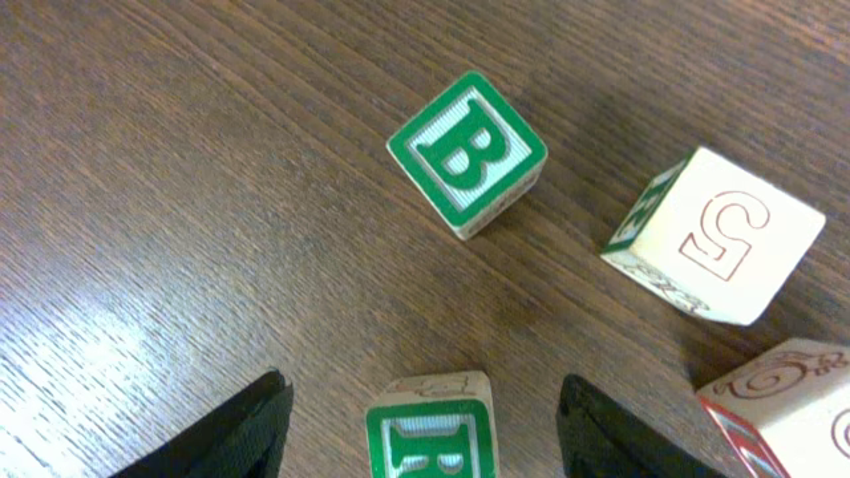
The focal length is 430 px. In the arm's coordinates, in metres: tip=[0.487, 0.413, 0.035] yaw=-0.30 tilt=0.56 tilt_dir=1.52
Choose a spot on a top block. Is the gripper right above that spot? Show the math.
Top block: pixel (468, 148)
Going straight down, the gripper lands at: (429, 381)
Error right in the image ≈ 0.010 m
Error up in the image ≈ 0.059 m
Image right, in the arm's axes = (cos(yaw), sin(yaw)) = (cos(-0.30), sin(-0.30)) = (0.955, -0.296)
Image up, in the arm's axes = (-sin(yaw), cos(yaw)) = (0.296, 0.955)
Move = error right × image right + error up × image up = 0.010 × (0.955, -0.296) + 0.059 × (0.296, 0.955) = (0.027, 0.053) m
Target = tip + move = (0.487, 0.413) + (0.027, 0.053) = (0.514, 0.466) m
Length of the move = √(0.027² + 0.053²) = 0.059 m
Lined up (within 0.02 m)? 0.059 ≥ 0.02, so no
